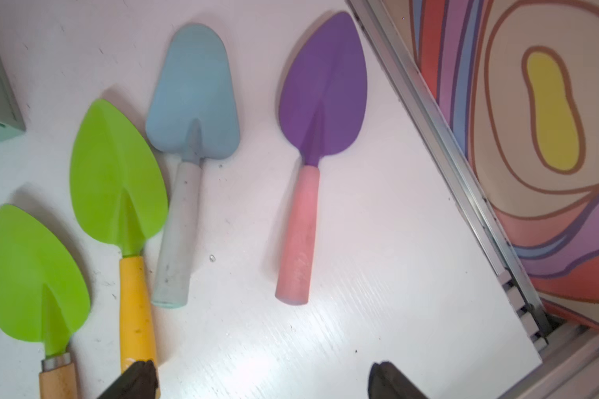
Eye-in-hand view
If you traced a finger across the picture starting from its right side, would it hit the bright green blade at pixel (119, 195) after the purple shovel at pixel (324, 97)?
yes

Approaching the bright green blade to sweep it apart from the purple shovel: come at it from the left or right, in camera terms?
right

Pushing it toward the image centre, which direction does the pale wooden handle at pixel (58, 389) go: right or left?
right

